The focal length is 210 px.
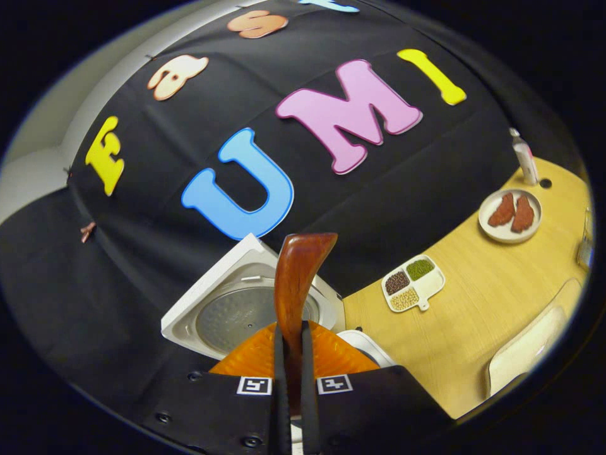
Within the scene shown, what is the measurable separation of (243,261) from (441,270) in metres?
0.48

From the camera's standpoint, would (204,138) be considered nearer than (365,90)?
No

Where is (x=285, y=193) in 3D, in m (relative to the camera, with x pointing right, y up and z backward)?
(-0.051, 0.113, -0.577)

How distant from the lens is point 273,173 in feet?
1.83

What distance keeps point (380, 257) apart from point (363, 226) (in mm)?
142

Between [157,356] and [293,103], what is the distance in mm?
1311

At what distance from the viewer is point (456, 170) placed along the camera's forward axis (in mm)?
497

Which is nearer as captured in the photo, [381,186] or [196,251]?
[381,186]

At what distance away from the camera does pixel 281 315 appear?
10.9 cm

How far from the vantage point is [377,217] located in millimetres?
588

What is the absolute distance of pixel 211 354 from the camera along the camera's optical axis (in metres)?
0.25

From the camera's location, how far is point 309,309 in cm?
28.7

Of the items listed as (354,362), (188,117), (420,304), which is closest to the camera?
(354,362)

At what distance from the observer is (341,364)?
0.08m

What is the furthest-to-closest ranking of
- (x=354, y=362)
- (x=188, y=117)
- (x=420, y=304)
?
1. (x=188, y=117)
2. (x=420, y=304)
3. (x=354, y=362)

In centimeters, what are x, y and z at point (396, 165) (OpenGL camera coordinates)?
(27.3, 20.3, -52.1)

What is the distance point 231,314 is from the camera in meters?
0.25

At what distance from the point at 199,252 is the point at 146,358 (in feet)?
2.36

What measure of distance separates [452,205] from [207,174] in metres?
0.80

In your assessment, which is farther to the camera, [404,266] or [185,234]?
[185,234]

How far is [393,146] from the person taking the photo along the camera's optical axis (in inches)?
19.68

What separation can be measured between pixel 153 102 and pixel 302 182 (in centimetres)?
68.6

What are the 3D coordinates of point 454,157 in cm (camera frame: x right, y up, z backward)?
(49.5, 25.8, -48.1)
